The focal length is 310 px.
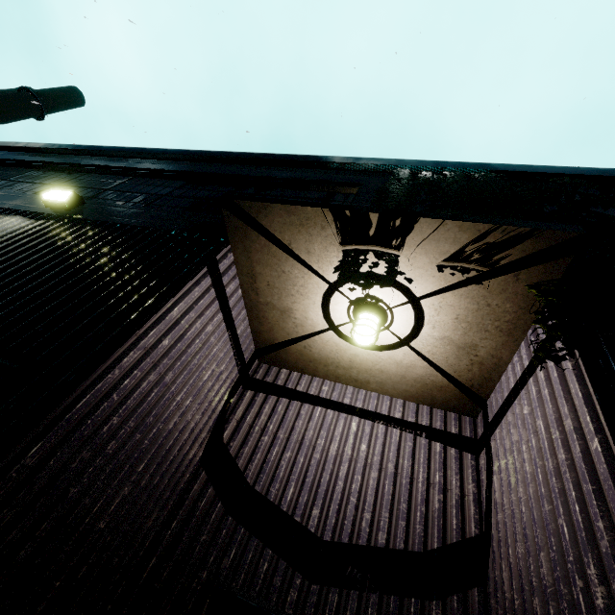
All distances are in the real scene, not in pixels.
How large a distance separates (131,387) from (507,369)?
11.4ft

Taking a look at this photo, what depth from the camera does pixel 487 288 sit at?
243cm

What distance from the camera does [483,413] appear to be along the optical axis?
141 inches

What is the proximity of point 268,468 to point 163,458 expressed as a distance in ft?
3.72

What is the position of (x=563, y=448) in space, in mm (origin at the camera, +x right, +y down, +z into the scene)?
(1629, 896, 1956)

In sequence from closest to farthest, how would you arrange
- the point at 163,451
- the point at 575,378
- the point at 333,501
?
the point at 575,378, the point at 163,451, the point at 333,501

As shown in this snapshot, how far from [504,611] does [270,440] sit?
2471 mm

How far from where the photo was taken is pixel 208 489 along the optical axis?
10.9 ft

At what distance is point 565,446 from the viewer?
6.37 ft

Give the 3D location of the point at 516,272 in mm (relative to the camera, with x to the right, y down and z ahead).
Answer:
(1698, -285, 2498)

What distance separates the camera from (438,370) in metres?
3.48

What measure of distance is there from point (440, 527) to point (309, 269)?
283 centimetres

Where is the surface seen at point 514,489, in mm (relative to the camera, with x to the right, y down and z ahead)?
(1677, 1475, 2490)

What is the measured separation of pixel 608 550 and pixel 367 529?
2018 millimetres

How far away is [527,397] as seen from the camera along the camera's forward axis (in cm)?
258

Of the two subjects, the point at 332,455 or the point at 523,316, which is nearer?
the point at 523,316

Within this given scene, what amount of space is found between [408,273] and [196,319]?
2079 mm

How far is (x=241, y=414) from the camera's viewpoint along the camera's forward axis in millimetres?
3992

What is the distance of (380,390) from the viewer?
4.08 m

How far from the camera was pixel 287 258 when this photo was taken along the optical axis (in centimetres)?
319

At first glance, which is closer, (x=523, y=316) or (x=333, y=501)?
(x=523, y=316)

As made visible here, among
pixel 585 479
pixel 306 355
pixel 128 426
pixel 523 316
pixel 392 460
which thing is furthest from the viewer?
pixel 306 355

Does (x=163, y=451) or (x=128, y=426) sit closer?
(x=128, y=426)
